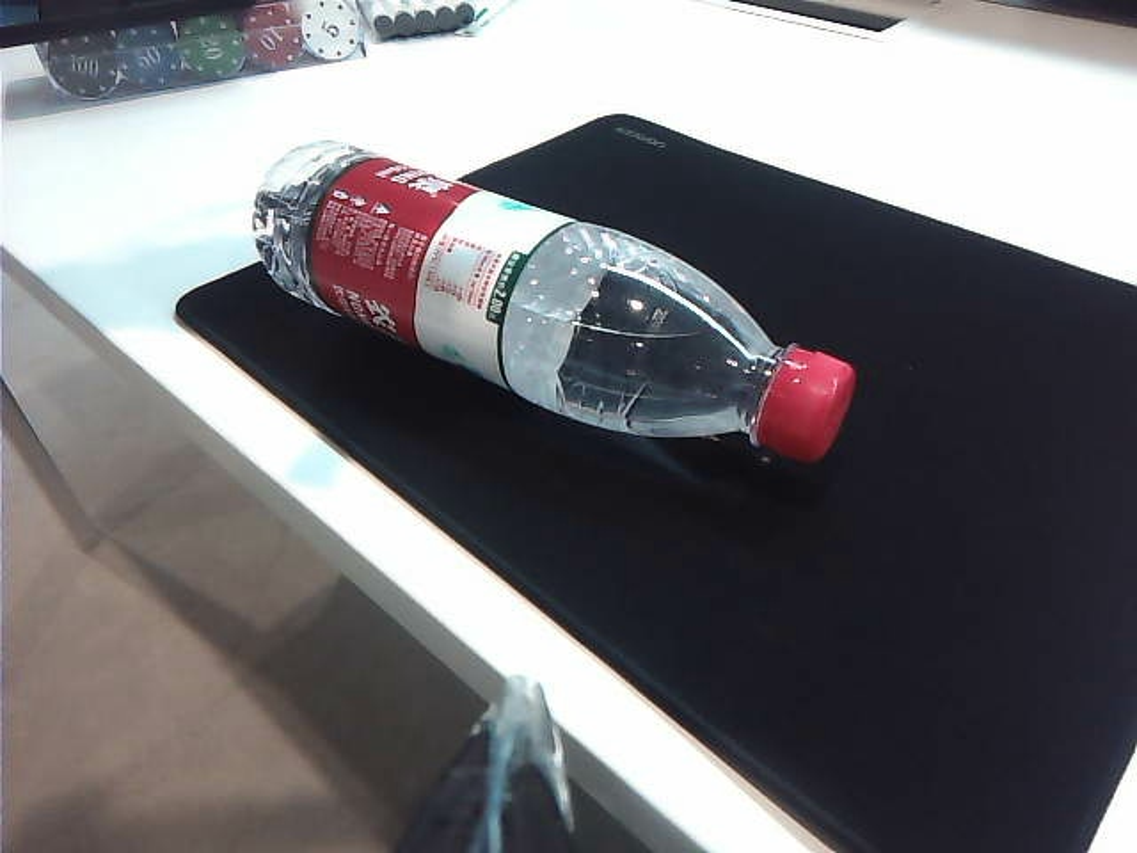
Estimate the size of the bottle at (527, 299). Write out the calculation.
Actual span ≈ 21.9 cm
Opposite edges: (256, 197), (843, 418)
Span in the image = √((843 − 256)² + (418 − 197)²) = 627 px
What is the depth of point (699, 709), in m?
0.20
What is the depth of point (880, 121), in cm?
48.7
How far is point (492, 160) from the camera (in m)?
0.46
